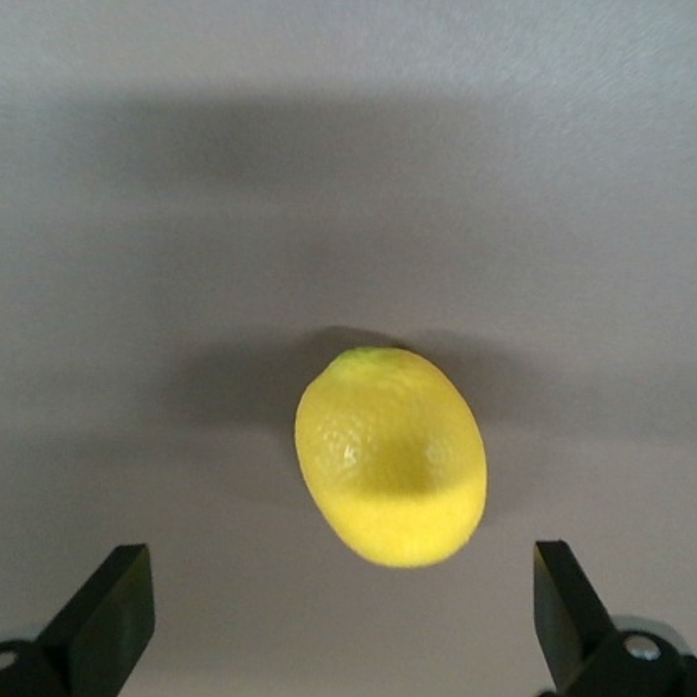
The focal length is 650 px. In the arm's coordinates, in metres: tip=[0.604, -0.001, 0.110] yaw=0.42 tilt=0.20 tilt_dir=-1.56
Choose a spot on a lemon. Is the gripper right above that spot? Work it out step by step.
Lemon: at (392, 479)
Where the gripper would land: (367, 438)
Gap right in the picture ≈ 0.008 m
Gap up in the picture ≈ -0.014 m
Picture right, in the arm's axes = (cos(yaw), sin(yaw)) = (cos(0.42), sin(0.42)) = (0.913, 0.408)
Picture up, in the arm's axes = (-sin(yaw), cos(yaw)) = (-0.408, 0.913)
Move = gap right * picture right + gap up * picture up = 0.008 * (0.913, 0.408) + (-0.014) * (-0.408, 0.913) = (0.013, -0.010) m
Goal = tip + move = (0.604, -0.001) + (0.013, -0.010) = (0.617, -0.011) m
Length of the move = sqrt(0.013^2 + (-0.010)^2) = 0.016 m
Lined up (within 0.02 m)? 0.016 < 0.02, so yes
